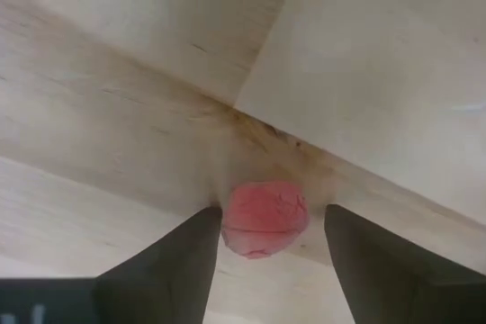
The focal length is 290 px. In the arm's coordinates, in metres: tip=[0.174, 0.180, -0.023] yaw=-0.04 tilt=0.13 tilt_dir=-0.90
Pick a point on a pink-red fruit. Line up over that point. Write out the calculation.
Pink-red fruit: at (266, 223)
Spot straight below the gripper: (275, 212)
Error right in the image ≈ -0.005 m
Error up in the image ≈ 0.007 m, ignoring height (the point only appears below the landing spot because of the viewpoint)
Image right, in the arm's axes = (cos(yaw), sin(yaw)) = (cos(-0.04), sin(-0.04)) = (0.999, -0.040)
Image up, in the arm's axes = (-sin(yaw), cos(yaw)) = (0.040, 0.999)
Move = error right × image right + error up × image up = -0.005 × (0.999, -0.040) + 0.007 × (0.040, 0.999) = (-0.005, 0.007) m
Goal = tip + move = (0.174, 0.180) + (-0.005, 0.007) = (0.169, 0.187) m
Distance to move = √((-0.005)² + 0.007²) = 0.009 m
Lined up before moving (within 0.02 m)? 0.009 < 0.02, so yes
